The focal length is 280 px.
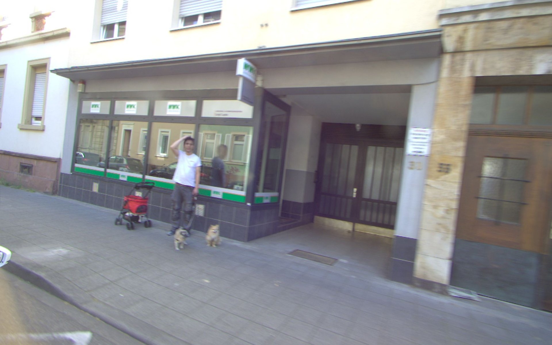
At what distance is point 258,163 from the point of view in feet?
17.6

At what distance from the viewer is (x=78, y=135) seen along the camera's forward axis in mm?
7896

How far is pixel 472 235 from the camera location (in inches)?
162

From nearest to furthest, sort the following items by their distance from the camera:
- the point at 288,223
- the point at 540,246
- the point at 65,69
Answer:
1. the point at 540,246
2. the point at 288,223
3. the point at 65,69

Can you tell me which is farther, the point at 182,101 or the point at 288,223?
the point at 288,223

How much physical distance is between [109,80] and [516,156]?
8612 millimetres

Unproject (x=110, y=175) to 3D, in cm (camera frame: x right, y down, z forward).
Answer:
(-423, -11, 720)

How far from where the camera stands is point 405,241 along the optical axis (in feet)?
13.5

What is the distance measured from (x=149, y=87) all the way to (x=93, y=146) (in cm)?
312

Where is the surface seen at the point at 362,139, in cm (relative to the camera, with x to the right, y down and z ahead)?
(244, -113, 809)

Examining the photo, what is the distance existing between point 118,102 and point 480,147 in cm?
769

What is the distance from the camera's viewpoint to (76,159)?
793cm

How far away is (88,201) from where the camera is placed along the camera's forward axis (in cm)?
754

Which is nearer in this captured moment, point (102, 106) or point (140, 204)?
point (140, 204)

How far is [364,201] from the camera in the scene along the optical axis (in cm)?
808

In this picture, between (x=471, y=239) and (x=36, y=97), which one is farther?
(x=36, y=97)

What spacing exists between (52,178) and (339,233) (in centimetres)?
838

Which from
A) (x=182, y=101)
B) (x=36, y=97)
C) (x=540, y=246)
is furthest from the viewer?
(x=36, y=97)

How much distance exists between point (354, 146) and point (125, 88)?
6230mm

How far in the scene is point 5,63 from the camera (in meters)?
9.82

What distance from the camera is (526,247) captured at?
12.6 ft

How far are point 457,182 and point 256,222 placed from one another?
3420 millimetres

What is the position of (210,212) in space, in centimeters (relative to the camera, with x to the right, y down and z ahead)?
(-137, 62, 576)
